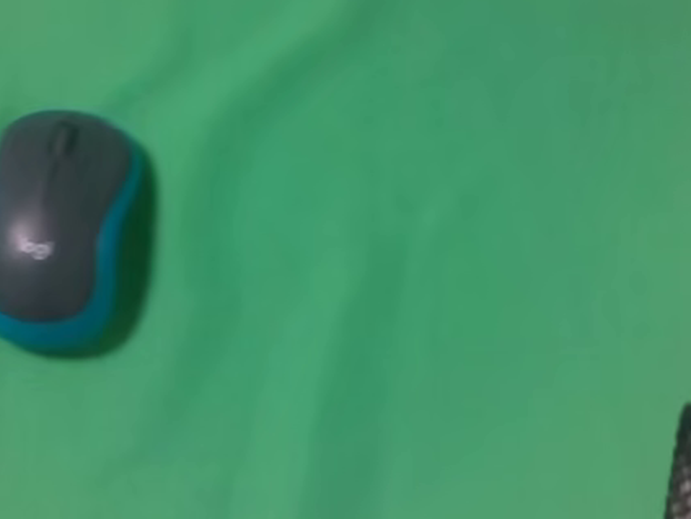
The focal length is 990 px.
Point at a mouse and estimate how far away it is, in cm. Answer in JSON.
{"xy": [62, 183], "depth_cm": 38.4}
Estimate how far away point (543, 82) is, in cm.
44.8
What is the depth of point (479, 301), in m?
0.42
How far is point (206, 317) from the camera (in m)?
0.41
